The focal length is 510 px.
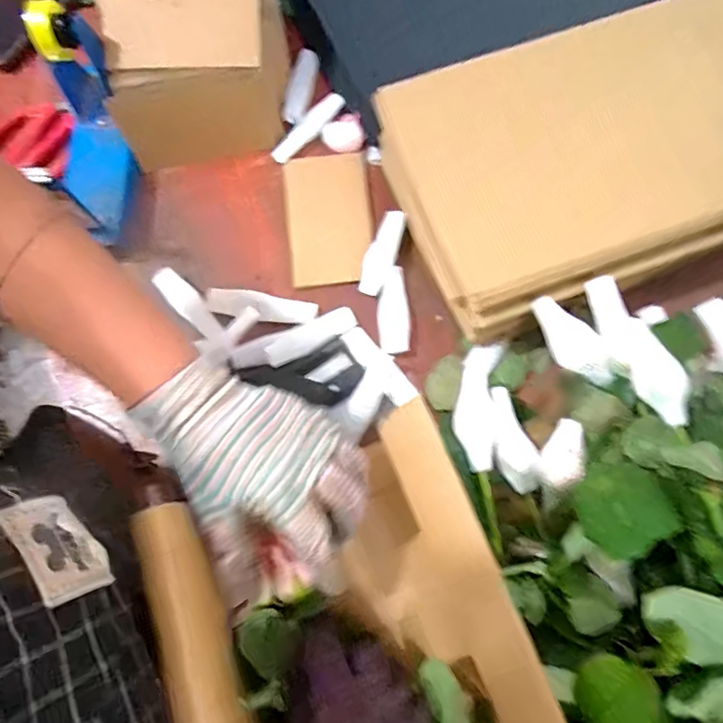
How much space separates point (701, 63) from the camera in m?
0.49

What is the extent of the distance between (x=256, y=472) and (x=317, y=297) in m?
0.24

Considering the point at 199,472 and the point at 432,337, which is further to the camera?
the point at 432,337

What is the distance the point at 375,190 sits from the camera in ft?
1.76

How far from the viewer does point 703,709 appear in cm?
33.2

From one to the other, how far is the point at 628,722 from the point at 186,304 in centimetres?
43.8

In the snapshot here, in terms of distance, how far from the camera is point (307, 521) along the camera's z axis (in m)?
0.28

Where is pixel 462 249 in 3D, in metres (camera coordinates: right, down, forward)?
(0.120, -0.133, 0.609)

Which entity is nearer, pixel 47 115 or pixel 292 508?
pixel 292 508

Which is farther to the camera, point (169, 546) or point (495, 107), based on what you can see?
point (495, 107)

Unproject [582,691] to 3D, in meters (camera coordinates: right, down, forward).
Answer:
(0.132, 0.198, 0.307)

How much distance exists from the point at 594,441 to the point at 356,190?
333 millimetres

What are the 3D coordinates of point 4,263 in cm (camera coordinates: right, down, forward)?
(-18.2, -5.0, 26.2)

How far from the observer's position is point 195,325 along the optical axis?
1.509 feet

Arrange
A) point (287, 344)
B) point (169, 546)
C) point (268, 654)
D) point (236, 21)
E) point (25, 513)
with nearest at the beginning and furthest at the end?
point (25, 513), point (169, 546), point (268, 654), point (287, 344), point (236, 21)

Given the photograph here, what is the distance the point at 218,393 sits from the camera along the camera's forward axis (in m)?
0.30

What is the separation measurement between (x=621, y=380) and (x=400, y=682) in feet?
0.86

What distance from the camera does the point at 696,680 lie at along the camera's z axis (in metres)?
0.32

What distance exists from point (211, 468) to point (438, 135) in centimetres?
39.2

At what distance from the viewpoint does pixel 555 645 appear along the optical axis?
1.168ft

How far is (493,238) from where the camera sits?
1.982 feet

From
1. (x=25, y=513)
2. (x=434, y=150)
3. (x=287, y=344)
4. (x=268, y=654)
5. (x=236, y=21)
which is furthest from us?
(x=236, y=21)

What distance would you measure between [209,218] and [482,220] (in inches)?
11.91
